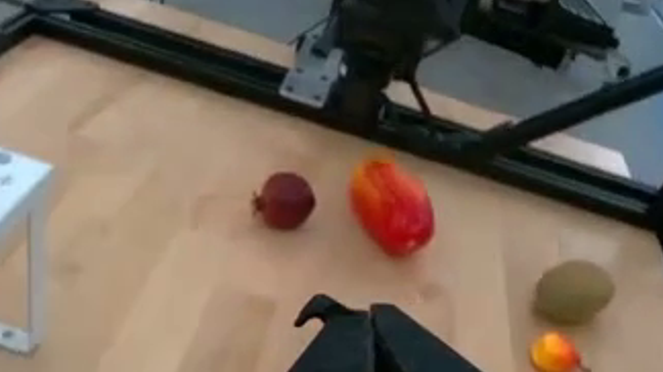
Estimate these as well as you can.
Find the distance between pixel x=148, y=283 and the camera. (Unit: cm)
47.1 cm.
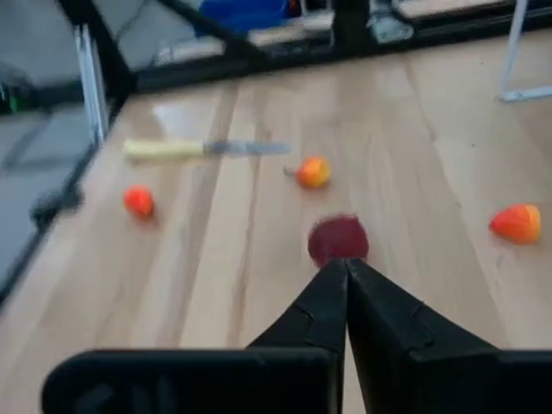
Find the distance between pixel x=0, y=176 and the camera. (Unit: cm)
216.8 cm.
